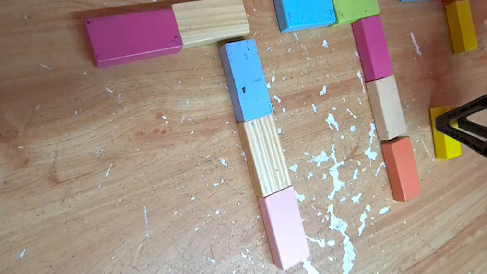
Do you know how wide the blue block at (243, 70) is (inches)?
About 1.2 in.
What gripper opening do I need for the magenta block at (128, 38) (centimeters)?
About 3.1 cm.
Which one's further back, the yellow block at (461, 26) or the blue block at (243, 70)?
The yellow block.
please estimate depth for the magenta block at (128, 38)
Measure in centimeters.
About 22.2 cm.
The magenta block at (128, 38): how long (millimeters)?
About 60 mm.
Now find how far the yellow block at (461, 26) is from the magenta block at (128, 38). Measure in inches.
About 15.6 in.
